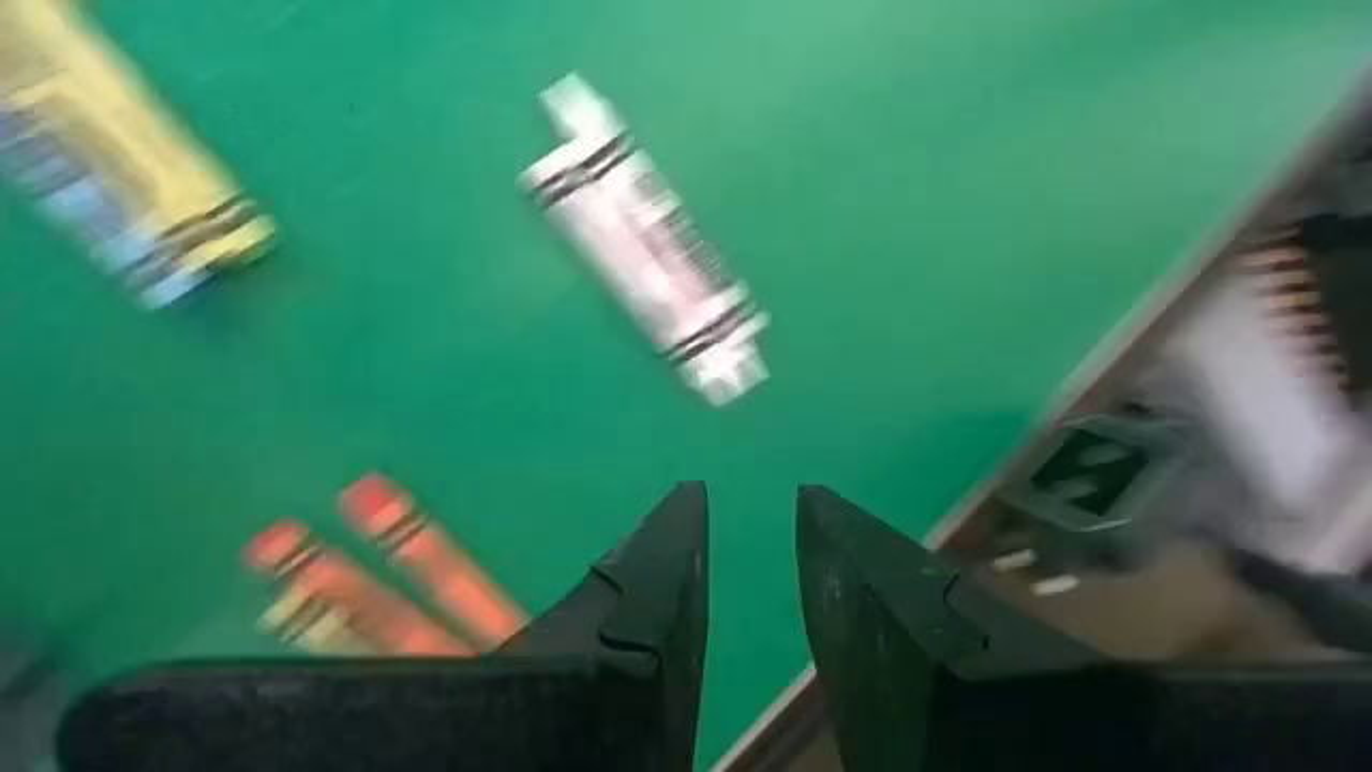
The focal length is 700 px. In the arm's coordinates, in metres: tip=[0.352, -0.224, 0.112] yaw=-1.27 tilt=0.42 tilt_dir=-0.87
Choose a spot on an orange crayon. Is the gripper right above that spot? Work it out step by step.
Orange crayon: pixel (389, 517)
Going straight down, the gripper lands at: (587, 392)
Error right in the picture ≈ -0.059 m
Error up in the picture ≈ -0.033 m
Picture right, in the arm's axes = (cos(yaw), sin(yaw)) = (cos(-1.27), sin(-1.27)) = (0.296, -0.955)
Picture up, in the arm's axes = (-sin(yaw), cos(yaw)) = (0.955, 0.296)
Move = error right × picture right + error up × picture up = -0.059 × (0.296, -0.955) + (-0.033) × (0.955, 0.296) = (-0.049, 0.047) m
Goal = tip + move = (0.352, -0.224) + (-0.049, 0.047) = (0.303, -0.177) m
Length of the move = √((-0.049)² + 0.047²) = 0.068 m
Lined up (within 0.02 m)? 0.068 ≥ 0.02, so no
